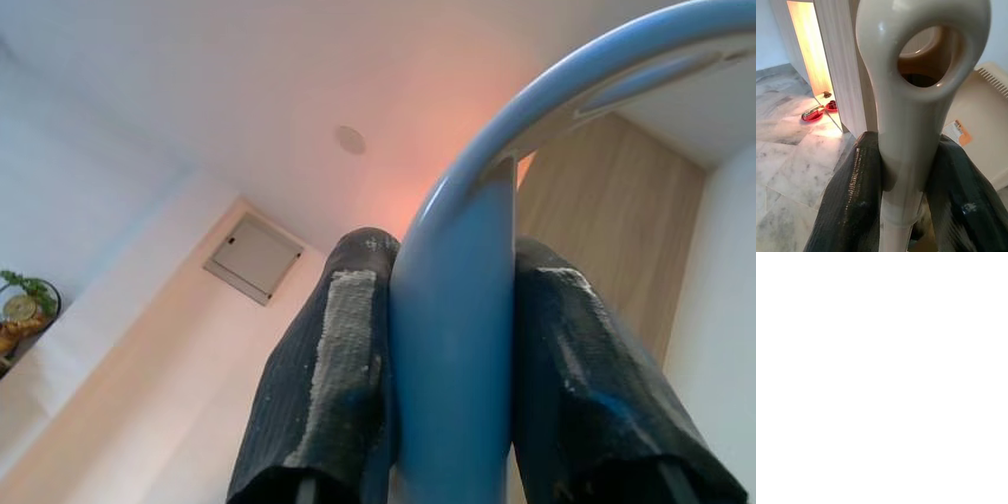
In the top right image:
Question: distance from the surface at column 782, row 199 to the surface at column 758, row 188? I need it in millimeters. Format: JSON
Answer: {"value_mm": 172}

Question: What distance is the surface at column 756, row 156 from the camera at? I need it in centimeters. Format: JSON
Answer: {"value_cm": 129.7}

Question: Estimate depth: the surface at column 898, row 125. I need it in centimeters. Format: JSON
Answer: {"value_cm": 6.4}

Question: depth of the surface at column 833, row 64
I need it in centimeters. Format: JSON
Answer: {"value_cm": 105.4}

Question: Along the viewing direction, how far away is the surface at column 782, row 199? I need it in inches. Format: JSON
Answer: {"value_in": 40.0}

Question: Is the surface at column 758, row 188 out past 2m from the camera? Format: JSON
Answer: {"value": false}

